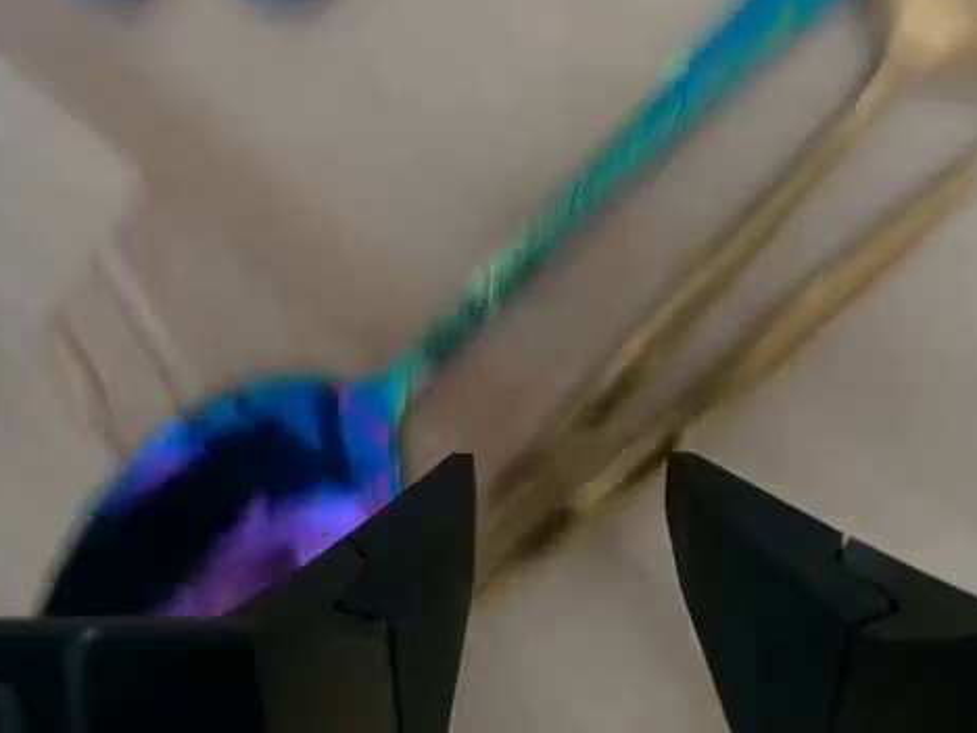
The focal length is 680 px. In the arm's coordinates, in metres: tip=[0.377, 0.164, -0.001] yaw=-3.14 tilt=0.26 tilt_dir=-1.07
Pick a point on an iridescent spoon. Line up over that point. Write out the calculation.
Iridescent spoon: at (251, 493)
Where the gripper would land: (585, 457)
Error right in the image ≈ -0.056 m
Error up in the image ≈ -0.005 m
Image right, in the arm's axes = (cos(yaw), sin(yaw)) = (cos(-3.14), sin(-3.14)) = (-1.000, -0.002)
Image up, in the arm's axes = (-sin(yaw), cos(yaw)) = (0.002, -1.000)
Move = error right × image right + error up × image up = -0.056 × (-1.000, -0.002) + (-0.005) × (0.002, -1.000) = (0.056, 0.005) m
New position = tip + move = (0.377, 0.164) + (0.056, 0.005) = (0.433, 0.169) m
Length of the move = √(0.056² + 0.005²) = 0.056 m
Lined up to begin with (within 0.02 m)? 0.056 ≥ 0.02, so no
